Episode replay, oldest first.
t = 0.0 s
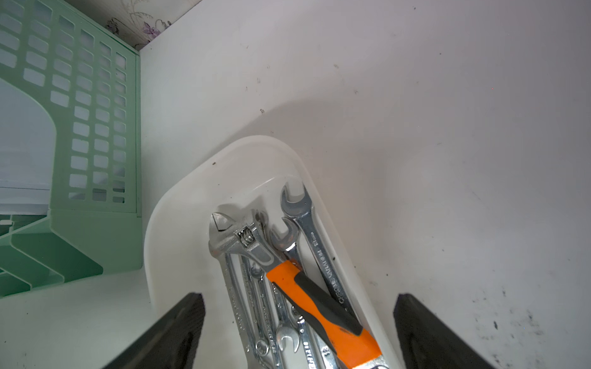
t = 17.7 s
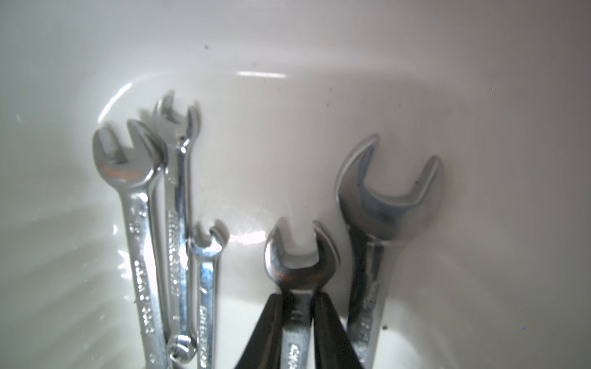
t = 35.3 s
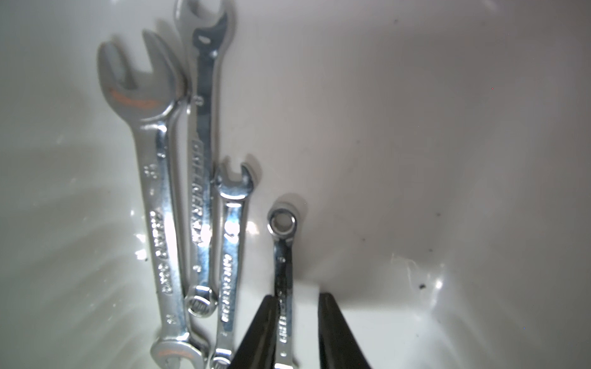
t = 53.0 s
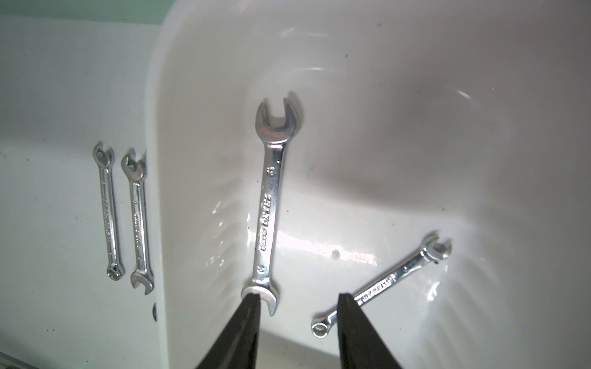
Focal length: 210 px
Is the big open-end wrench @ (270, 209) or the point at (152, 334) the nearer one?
Between the big open-end wrench @ (270, 209) and the point at (152, 334), the lens is nearest to the big open-end wrench @ (270, 209).
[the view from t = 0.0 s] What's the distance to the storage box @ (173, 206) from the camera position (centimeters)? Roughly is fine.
Seen from the camera, the storage box @ (173, 206) lies at a depth of 20 cm.
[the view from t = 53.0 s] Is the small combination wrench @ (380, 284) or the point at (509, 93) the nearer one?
Comparing how far the small combination wrench @ (380, 284) and the point at (509, 93) are from the camera, the nearer is the point at (509, 93).
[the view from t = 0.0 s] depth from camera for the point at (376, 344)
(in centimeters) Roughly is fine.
The point at (376, 344) is at a depth of 15 cm.
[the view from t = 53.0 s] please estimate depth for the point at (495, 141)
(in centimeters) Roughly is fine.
From the lens, the point at (495, 141) is about 11 cm away.
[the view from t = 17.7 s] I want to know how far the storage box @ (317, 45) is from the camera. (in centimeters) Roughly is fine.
As far as I can tell, the storage box @ (317, 45) is 7 cm from the camera.
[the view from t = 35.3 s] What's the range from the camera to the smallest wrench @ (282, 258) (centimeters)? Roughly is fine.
The smallest wrench @ (282, 258) sits 8 cm from the camera.
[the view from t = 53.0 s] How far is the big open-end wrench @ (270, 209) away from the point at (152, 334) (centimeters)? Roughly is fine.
The point at (152, 334) lies at a distance from the big open-end wrench @ (270, 209) of about 19 cm.
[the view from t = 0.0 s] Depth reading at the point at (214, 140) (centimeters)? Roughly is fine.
Relative to the camera, the point at (214, 140) sits at a depth of 26 cm.
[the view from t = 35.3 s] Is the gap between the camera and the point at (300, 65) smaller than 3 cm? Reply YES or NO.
NO
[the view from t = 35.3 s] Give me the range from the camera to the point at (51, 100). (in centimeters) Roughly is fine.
From where the picture was taken, the point at (51, 100) is about 6 cm away.
